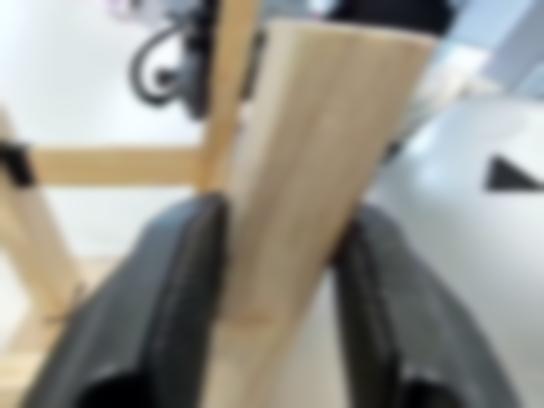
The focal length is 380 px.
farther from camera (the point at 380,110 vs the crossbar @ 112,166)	the crossbar @ 112,166
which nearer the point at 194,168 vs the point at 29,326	the point at 194,168
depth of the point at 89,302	62 millimetres
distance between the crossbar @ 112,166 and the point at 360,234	170 millimetres
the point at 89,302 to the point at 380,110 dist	61 millimetres
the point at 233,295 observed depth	91 millimetres
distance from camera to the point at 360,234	78 millimetres
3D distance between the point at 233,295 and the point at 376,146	48 millimetres
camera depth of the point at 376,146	74 millimetres
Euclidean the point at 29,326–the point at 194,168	175 millimetres
